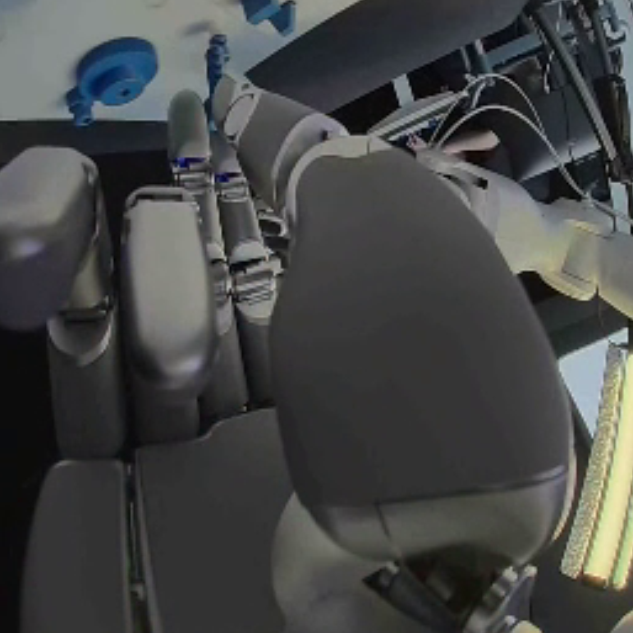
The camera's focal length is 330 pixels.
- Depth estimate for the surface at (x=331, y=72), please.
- Roughly 0.423 meters from the viewpoint.
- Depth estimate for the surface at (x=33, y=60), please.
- Roughly 0.129 meters from the viewpoint.
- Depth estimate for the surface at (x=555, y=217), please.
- Roughly 0.376 meters from the viewpoint.
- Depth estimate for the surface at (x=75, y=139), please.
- Roughly 0.247 meters from the viewpoint.
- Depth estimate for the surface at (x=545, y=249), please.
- Roughly 0.374 meters from the viewpoint.
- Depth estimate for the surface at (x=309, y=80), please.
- Roughly 0.417 meters from the viewpoint.
